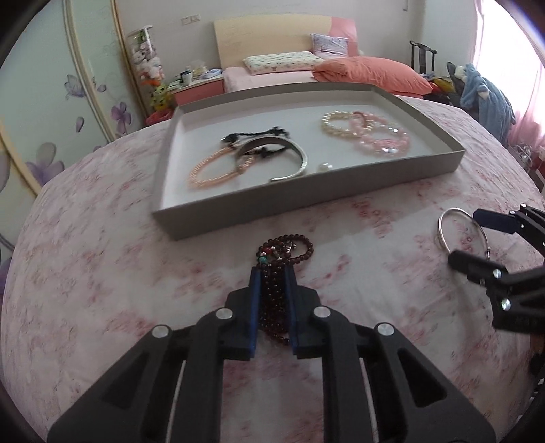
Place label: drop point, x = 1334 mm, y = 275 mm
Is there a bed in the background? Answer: Yes, there is.
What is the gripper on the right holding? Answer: It is holding a thin silver-coloured ring that looks like a bangle.
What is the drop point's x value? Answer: The drop point's x value is 1334 mm.
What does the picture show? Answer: Robot grippers work over a table with a floral cloth, where a dark beaded bracelet lies in front of a tray of bracelets, with a bed in the background.
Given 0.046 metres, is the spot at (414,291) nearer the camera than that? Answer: no
